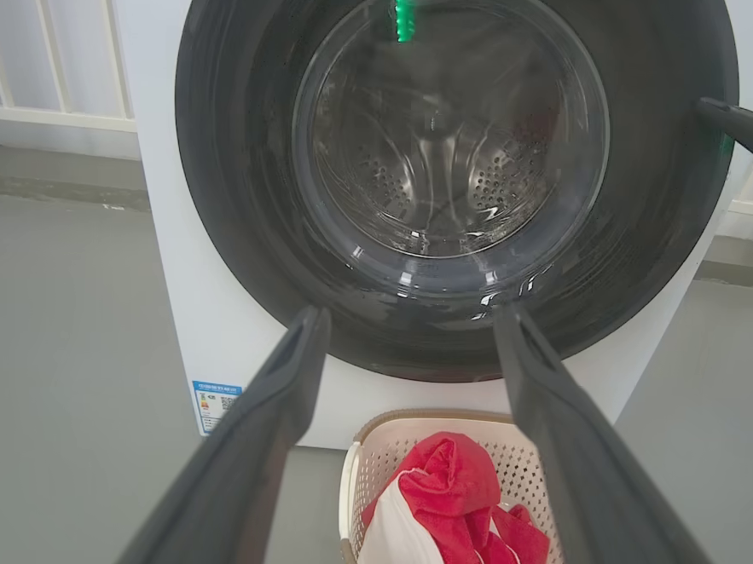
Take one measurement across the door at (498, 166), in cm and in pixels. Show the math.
True size: about 48.2 cm
Endpoints: (182, 166), (727, 166)
Size in the image = 727 - 182 = 545 px
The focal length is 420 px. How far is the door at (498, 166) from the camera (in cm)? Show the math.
Distance = focal length * true size / size in the image = 420 * 48.2 / 545 = 37.1 cm
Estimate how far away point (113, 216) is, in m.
1.240
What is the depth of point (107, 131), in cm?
137.5
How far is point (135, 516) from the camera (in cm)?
53.2
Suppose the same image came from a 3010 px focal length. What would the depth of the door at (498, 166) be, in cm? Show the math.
Distance = focal length * true size / size in the image = 3010 * 48.2 / 545 = 266.2 cm
